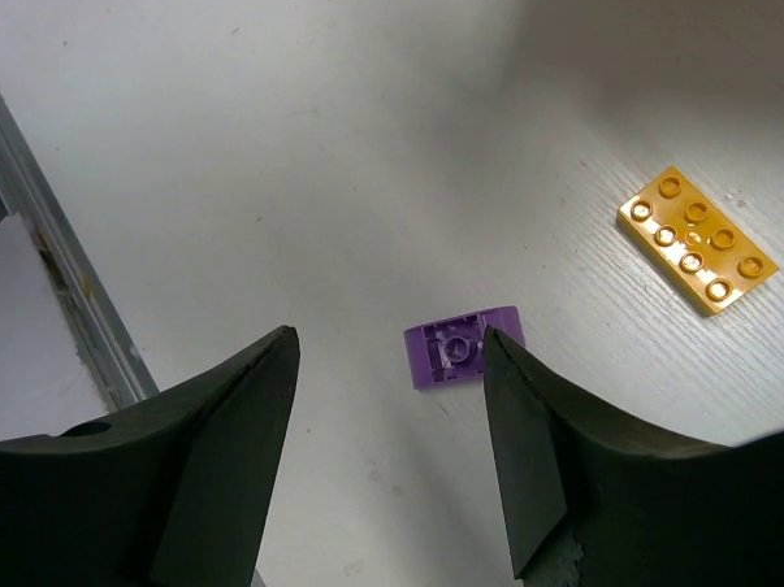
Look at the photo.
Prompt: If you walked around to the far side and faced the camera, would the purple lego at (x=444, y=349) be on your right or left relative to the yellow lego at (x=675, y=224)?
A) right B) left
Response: A

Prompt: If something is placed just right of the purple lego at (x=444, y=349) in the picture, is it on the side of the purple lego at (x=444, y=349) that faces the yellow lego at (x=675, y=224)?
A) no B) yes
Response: B

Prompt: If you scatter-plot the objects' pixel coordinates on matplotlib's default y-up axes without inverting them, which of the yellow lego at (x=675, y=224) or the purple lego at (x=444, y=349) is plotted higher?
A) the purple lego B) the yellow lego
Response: A

